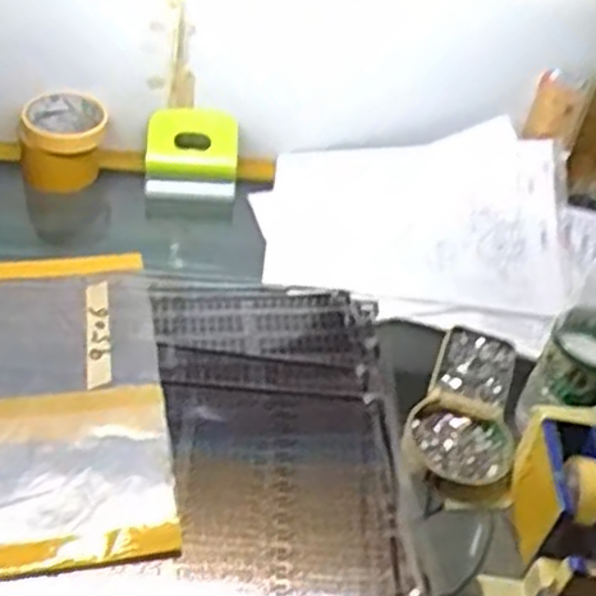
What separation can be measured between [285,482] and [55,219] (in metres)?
0.51

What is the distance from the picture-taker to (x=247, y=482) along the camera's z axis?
25.49 inches

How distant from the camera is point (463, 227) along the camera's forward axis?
89.3 cm

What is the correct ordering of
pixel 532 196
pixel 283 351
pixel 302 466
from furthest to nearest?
pixel 532 196
pixel 283 351
pixel 302 466

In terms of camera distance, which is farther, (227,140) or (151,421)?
(227,140)

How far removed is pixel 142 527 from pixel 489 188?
51.9 centimetres

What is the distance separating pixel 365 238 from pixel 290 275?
109 mm

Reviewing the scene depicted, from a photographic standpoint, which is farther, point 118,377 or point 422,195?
point 422,195

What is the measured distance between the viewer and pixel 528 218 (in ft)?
2.92

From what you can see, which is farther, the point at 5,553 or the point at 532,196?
the point at 532,196

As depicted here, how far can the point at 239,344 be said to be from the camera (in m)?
0.76

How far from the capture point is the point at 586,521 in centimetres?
58.0

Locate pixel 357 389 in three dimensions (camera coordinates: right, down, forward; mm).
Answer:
(51, 79, 730)

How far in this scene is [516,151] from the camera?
91.0cm

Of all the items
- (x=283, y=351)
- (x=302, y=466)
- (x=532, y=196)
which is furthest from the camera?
(x=532, y=196)

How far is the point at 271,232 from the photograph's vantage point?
2.897 ft

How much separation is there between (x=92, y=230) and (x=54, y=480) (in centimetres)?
43.5

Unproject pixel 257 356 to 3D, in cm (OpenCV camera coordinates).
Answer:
(-3.7, 5.3, 75.4)

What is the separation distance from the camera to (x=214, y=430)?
0.69 meters

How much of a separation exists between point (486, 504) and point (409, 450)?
7.0cm

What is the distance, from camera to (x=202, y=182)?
928 millimetres

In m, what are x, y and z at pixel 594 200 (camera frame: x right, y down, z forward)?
(0.351, -0.117, 0.995)

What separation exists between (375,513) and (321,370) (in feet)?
0.49
